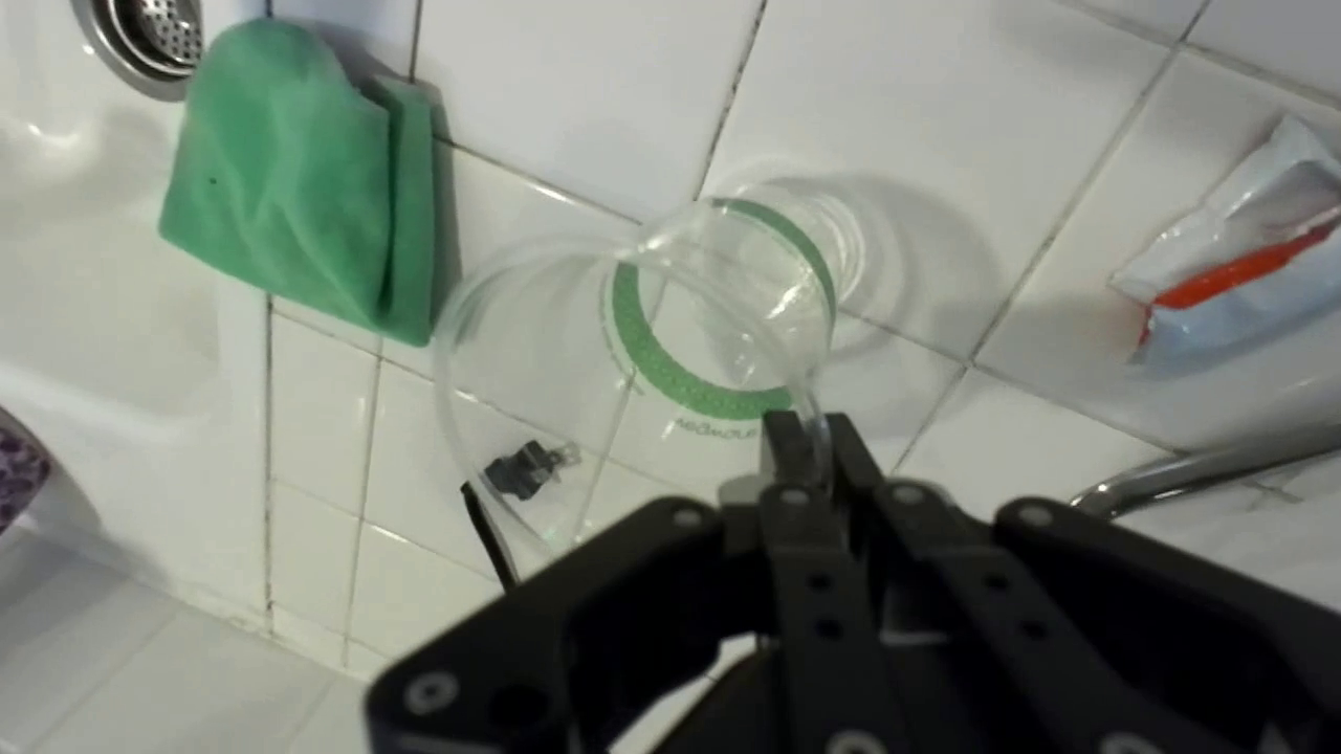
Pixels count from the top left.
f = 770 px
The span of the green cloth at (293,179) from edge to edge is 10.2 cm.
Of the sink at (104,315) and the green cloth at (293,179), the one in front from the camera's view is the green cloth.
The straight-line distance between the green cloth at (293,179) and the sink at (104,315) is 18.4 cm.
